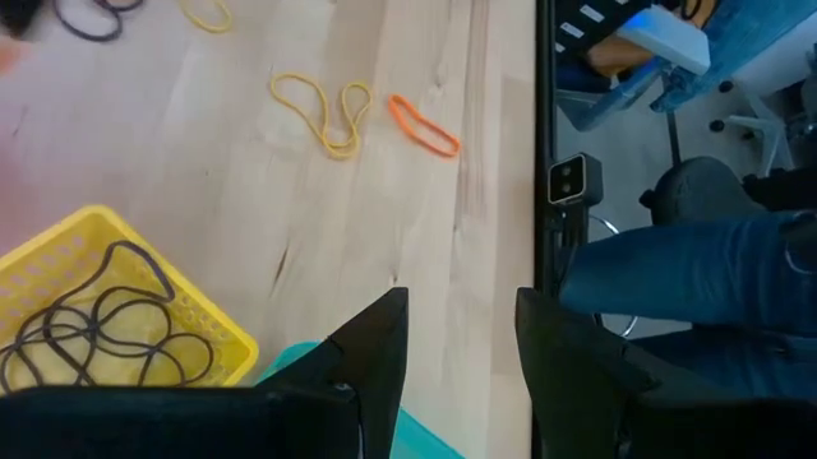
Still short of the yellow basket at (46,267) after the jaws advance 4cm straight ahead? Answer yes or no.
Yes.
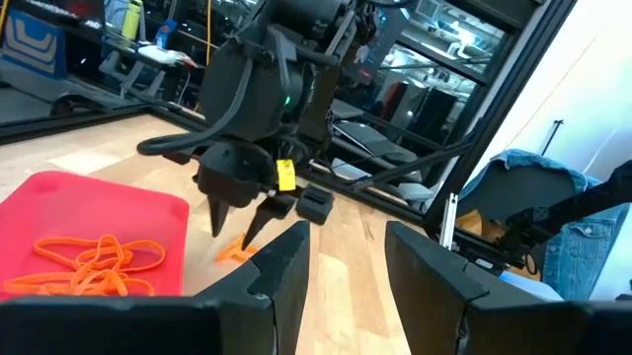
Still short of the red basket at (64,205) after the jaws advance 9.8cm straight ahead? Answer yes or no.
Yes.
